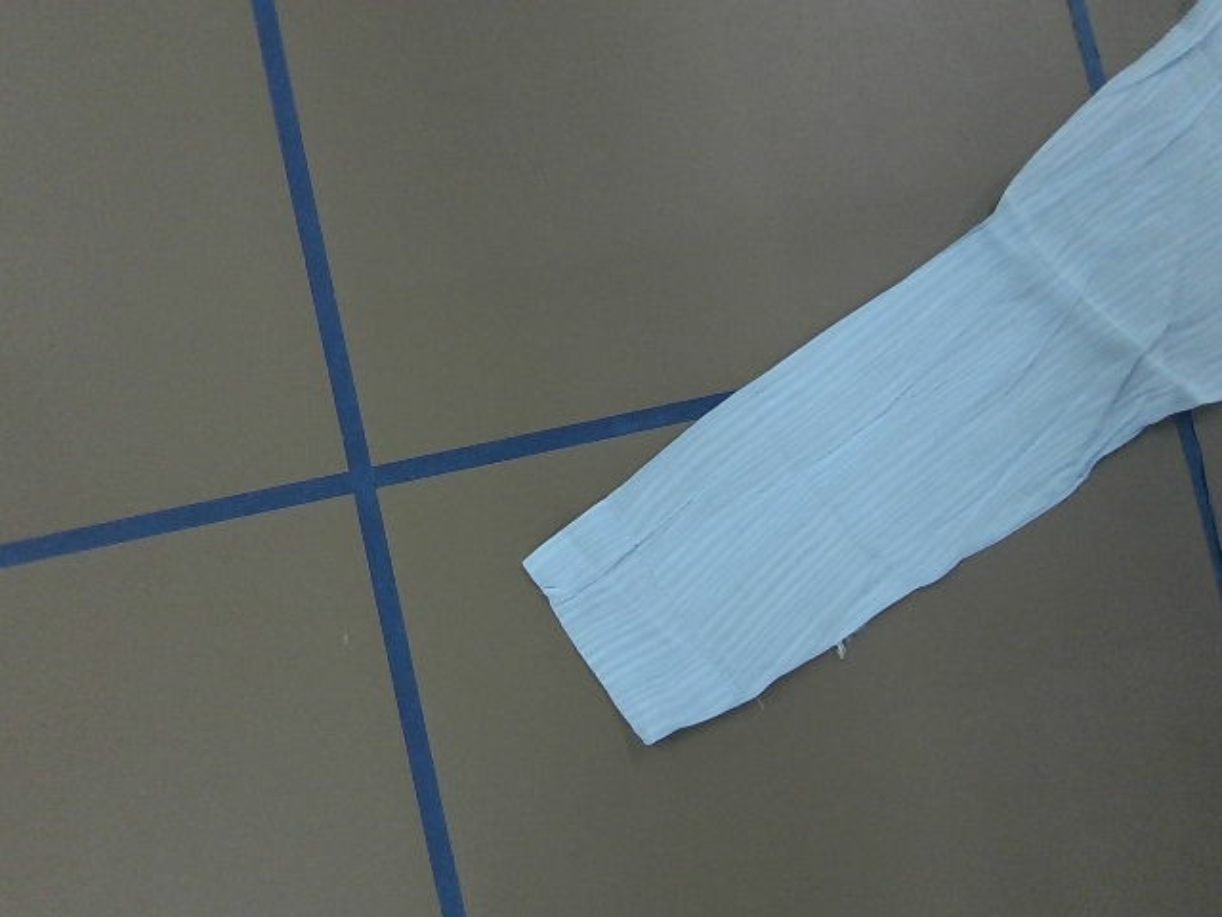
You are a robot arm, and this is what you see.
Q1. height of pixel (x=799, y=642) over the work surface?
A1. Approx. 0.0 in.

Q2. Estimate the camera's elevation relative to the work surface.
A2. Approx. 15.8 in.

